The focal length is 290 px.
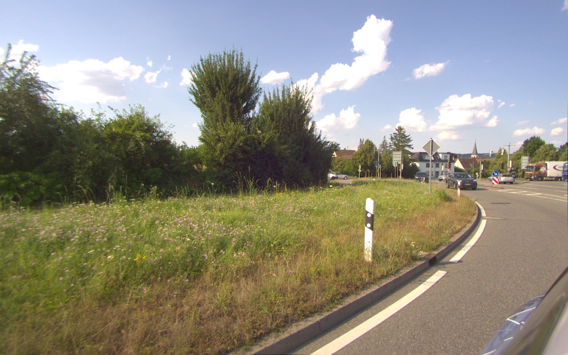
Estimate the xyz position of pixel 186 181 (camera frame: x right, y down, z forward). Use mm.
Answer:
(-4821, 378, 15107)

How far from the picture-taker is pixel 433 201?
11473 millimetres

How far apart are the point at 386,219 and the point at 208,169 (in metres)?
10.8

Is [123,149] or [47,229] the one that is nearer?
[47,229]

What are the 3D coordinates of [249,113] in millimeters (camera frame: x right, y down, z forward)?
(-2106, -3987, 20077)

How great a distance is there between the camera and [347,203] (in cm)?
843

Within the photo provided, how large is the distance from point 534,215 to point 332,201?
8.25 meters

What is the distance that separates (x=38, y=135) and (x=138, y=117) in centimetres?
424

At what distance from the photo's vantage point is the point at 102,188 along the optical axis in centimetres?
1128

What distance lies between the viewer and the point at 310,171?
24.1 meters

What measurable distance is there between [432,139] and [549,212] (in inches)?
205

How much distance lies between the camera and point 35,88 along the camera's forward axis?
33.2 feet

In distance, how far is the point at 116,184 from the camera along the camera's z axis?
38.6ft

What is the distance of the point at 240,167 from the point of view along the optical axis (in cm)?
1689

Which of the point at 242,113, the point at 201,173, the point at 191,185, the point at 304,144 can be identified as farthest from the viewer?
the point at 304,144

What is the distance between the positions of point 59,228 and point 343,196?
25.7 feet

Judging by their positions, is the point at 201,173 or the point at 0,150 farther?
the point at 201,173

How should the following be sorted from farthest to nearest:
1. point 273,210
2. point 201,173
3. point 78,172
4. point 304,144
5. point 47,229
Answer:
point 304,144 → point 201,173 → point 78,172 → point 273,210 → point 47,229

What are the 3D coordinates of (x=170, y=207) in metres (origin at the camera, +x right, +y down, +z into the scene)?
(-2.64, 0.77, 7.07)

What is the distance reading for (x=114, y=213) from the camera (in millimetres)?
5436

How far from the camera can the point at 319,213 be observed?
7447 mm

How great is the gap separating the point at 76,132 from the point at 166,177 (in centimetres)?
413
